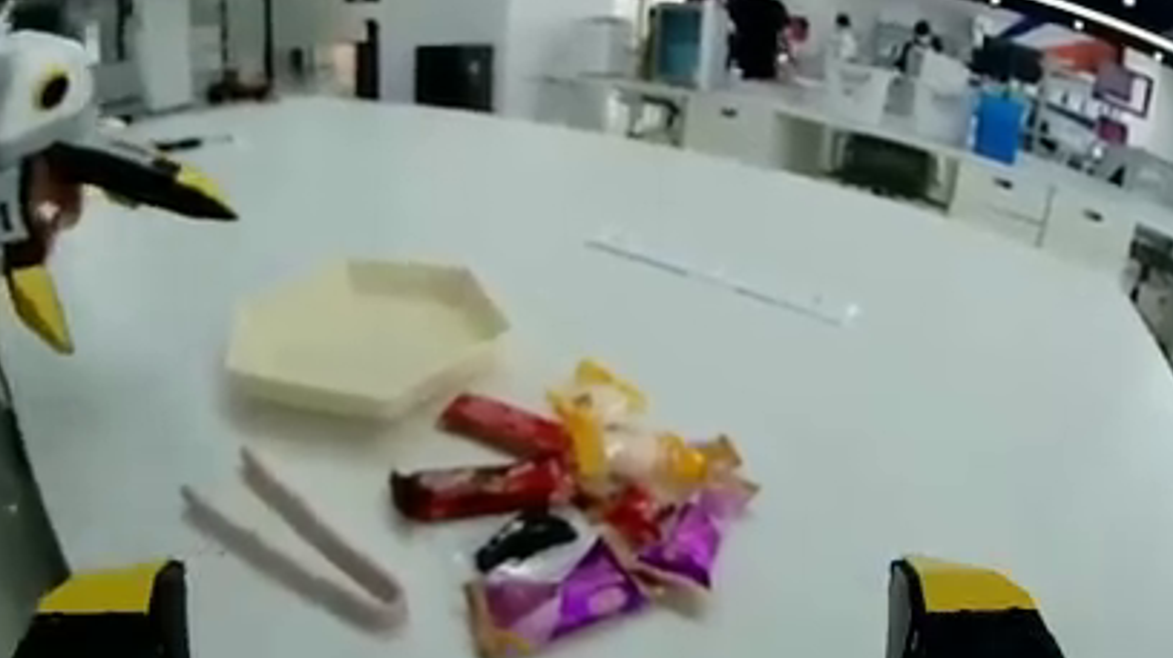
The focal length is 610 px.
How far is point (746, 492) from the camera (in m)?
0.30
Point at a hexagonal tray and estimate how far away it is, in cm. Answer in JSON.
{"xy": [363, 340], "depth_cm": 45.5}
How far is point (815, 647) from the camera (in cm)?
22.4
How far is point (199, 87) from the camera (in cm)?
524.0
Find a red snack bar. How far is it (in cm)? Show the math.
Pixel: (467, 492)
Edges: (391, 499), (571, 481)
Apparent span = √((571 - 391)² + (499 - 481)²) = 181 px
Actual span ≈ 9.5 cm
Depth = focal length · actual span / apparent span = 610 · 9.5 / 181 = 32.0 cm
